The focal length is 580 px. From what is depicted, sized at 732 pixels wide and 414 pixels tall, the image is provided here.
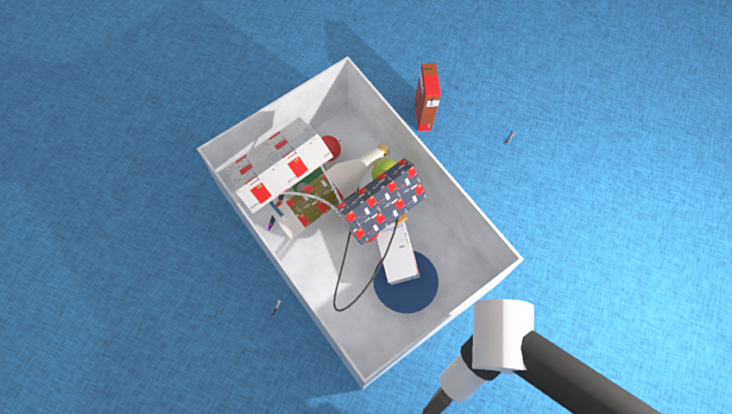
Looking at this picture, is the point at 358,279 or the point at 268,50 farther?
the point at 268,50

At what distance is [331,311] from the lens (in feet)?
4.37

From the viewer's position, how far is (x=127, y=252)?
1373 millimetres

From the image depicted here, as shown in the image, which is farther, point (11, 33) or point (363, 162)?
point (11, 33)

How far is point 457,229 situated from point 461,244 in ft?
0.16

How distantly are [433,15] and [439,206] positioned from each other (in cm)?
60.5

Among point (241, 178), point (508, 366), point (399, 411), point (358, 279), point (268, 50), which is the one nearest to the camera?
point (508, 366)

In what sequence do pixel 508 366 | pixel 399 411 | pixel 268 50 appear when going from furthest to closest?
pixel 268 50 → pixel 399 411 → pixel 508 366

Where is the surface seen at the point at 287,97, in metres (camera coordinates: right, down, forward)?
(-0.177, -0.245, 1.288)

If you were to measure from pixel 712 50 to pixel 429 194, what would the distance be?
0.95m

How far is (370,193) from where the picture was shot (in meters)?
1.17

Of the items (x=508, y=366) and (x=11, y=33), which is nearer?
(x=508, y=366)

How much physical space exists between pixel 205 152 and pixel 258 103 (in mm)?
321

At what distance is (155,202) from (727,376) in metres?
1.40

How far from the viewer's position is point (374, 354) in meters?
1.30

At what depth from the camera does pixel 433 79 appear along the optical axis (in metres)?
1.36

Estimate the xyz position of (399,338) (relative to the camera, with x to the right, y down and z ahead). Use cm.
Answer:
(7.6, 30.0, 131.2)

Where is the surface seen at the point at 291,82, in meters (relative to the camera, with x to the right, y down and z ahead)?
(-0.201, -0.336, 1.550)

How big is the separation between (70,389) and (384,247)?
2.483 ft

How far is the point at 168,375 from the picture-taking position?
1.27 m

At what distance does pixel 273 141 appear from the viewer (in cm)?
122.9

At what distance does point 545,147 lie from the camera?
4.914 feet

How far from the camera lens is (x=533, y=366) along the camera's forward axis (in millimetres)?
938
